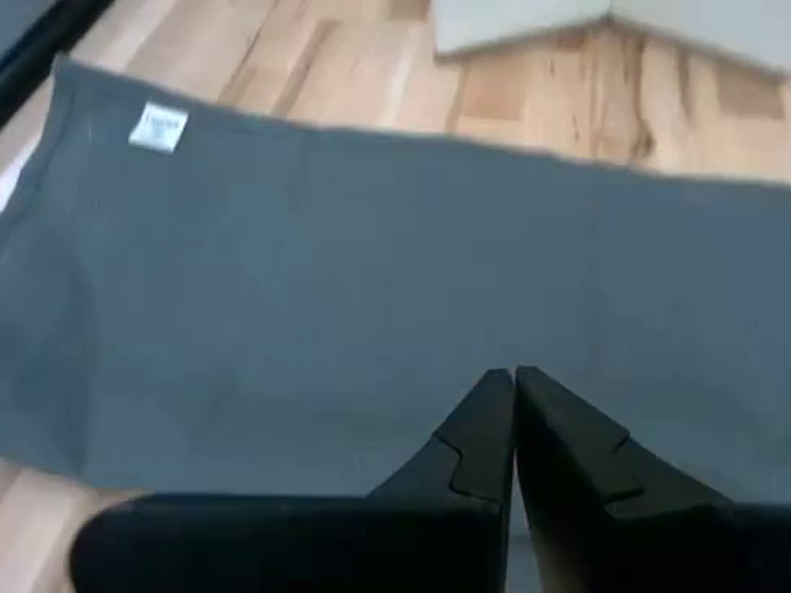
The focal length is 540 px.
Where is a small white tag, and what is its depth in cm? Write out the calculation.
Pixel: (160, 126)
Endpoints: (152, 149), (163, 107)
Size in pixels = sqrt((163 - 152)^2 + (149 - 107)^2) = 43 px
Physical size: about 2.7 cm
Distance from the camera = focal length * physical size / size in pixels = 540 * 2.7 / 43 = 33.9 cm
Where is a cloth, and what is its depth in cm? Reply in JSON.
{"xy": [234, 303], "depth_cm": 28.7}
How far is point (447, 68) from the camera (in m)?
0.391
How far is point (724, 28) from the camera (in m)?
0.378
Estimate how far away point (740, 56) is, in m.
0.382
